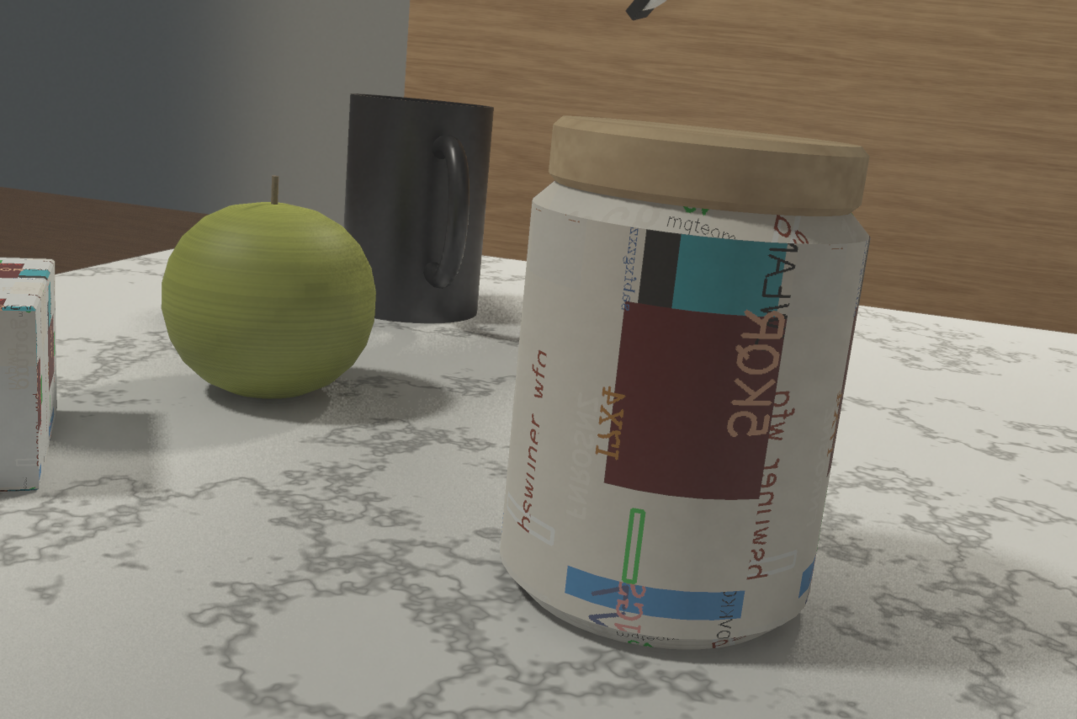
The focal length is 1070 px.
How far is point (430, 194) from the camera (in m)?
0.530
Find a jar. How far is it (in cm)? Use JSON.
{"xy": [681, 377], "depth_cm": 22.5}
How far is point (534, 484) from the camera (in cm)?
25.0
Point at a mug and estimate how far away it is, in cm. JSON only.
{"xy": [416, 203], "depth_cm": 53.0}
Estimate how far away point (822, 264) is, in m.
0.226
